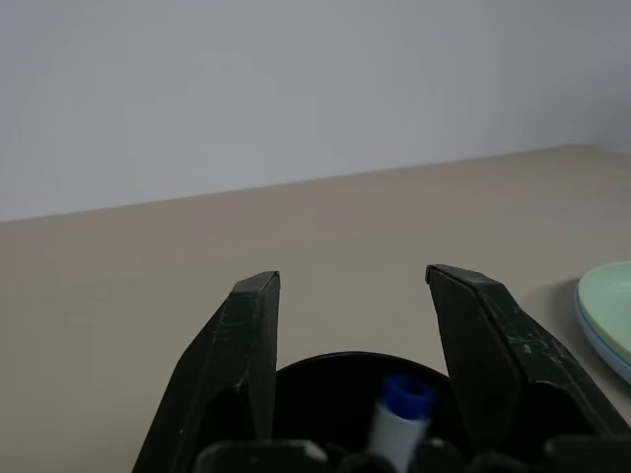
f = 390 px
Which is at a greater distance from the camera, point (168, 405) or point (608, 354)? point (608, 354)
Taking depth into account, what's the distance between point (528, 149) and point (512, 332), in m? 0.868 m
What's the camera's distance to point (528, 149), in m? 0.807 m
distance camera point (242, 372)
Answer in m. 0.061 m
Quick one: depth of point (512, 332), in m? 0.067 m
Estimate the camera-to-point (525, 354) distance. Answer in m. 0.063 m
